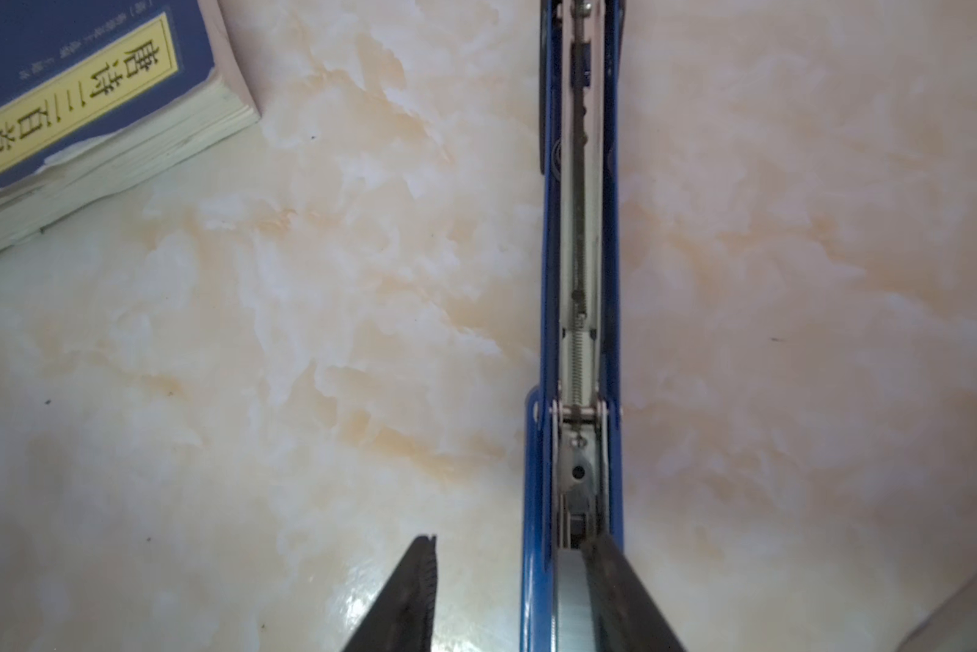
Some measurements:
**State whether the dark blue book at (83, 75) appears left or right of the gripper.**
left

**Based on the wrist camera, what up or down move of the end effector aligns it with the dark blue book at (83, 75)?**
97 mm up

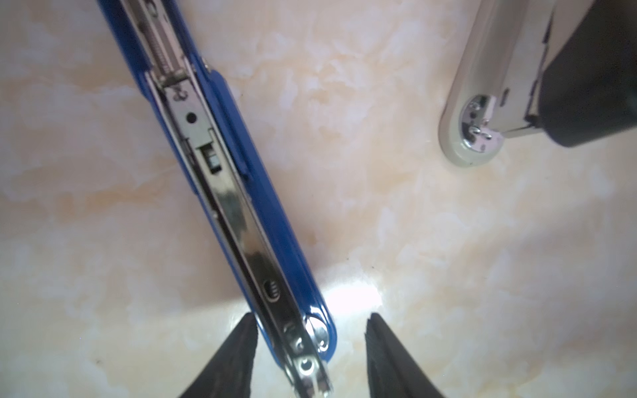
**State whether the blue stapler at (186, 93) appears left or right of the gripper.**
left

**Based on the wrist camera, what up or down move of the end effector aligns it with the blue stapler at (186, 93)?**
83 mm up

